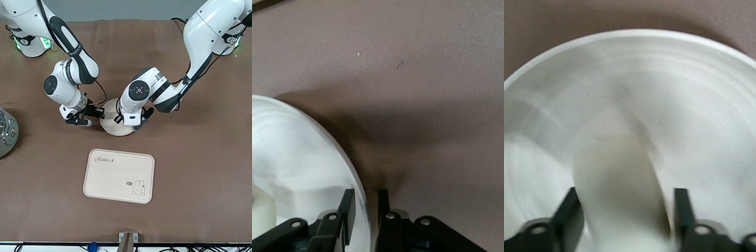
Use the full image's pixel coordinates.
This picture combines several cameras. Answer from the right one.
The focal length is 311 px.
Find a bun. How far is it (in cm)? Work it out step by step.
Position in the image: (620, 203)
Edges: (584, 216), (661, 186)
Size in the image = sqrt((661 - 584)^2 + (216 - 186)^2) = 83 px
True size: about 3.9 cm
Distance from the camera = focal length * true size / size in the image = 311 * 3.9 / 83 = 14.6 cm
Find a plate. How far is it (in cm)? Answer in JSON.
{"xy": [709, 103], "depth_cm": 16.6}
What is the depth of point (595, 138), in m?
0.177
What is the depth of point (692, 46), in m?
0.152
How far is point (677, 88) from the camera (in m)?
0.164
